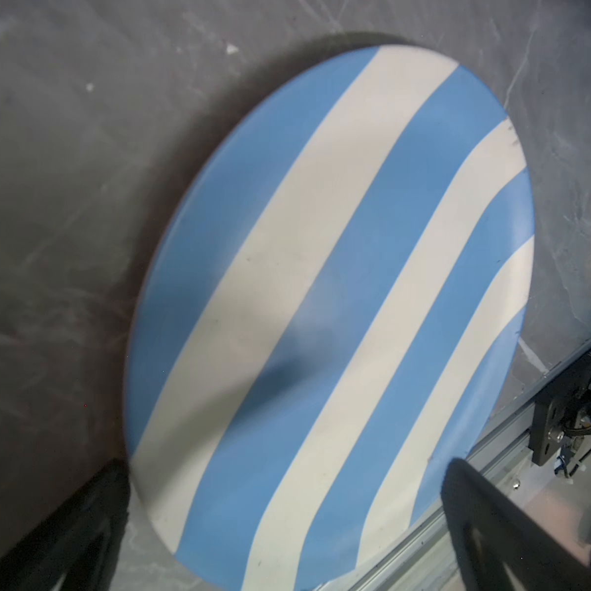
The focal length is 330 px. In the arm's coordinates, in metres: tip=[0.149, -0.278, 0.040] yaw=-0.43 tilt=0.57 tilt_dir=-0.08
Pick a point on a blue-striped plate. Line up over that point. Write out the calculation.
Blue-striped plate: at (328, 323)
Going straight down, the gripper lands at: (248, 429)
Error right in the picture ≈ 0.033 m
Error up in the picture ≈ 0.032 m
Picture right, in the arm's axes = (cos(yaw), sin(yaw)) = (cos(-0.43), sin(-0.43)) = (0.909, -0.417)
Picture up, in the arm's axes = (-sin(yaw), cos(yaw)) = (0.417, 0.909)
Move = error right × picture right + error up × picture up = 0.033 × (0.909, -0.417) + 0.032 × (0.417, 0.909) = (0.043, 0.015) m
Goal = tip + move = (0.149, -0.278) + (0.043, 0.015) = (0.192, -0.263) m
Distance to move = √(0.043² + 0.015²) = 0.046 m
Lined up before moving (within 0.02 m)? 0.046 ≥ 0.02, so no
